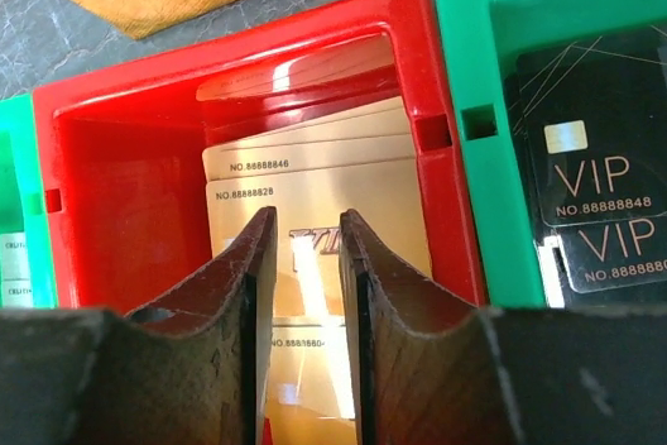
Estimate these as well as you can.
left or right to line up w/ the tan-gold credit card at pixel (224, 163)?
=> Left
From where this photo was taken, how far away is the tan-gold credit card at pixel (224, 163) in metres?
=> 0.196m
